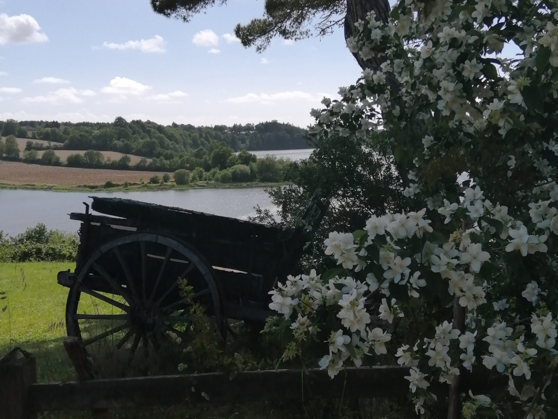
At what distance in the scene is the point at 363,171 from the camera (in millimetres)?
5177

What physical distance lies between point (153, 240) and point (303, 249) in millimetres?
1261

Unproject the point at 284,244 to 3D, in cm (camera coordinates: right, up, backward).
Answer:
(4, -30, -453)

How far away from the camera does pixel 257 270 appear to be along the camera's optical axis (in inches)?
177

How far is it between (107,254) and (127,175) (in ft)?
54.1

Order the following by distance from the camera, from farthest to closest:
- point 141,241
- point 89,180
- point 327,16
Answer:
point 89,180 > point 327,16 > point 141,241

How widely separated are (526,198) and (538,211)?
49cm

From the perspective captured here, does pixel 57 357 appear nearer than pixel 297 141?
Yes

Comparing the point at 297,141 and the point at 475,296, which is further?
the point at 297,141

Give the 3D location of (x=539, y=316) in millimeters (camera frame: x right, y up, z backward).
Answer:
(884, -363, -1800)

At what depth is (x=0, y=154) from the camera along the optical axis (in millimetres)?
29086

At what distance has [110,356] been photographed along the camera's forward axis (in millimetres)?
4176

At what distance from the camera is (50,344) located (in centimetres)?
631

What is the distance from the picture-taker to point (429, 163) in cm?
234

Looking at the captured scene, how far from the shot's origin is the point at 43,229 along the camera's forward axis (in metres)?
22.8

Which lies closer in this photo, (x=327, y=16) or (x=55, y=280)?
(x=327, y=16)

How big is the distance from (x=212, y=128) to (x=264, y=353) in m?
15.5

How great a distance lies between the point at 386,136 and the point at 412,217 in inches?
68.5

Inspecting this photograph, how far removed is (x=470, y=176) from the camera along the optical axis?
2.36m

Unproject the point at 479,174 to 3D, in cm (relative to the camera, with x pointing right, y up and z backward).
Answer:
(86, 15, -227)

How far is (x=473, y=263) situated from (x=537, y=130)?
0.85 meters

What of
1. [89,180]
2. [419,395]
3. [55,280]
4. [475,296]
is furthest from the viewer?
[89,180]

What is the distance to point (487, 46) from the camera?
2.02m
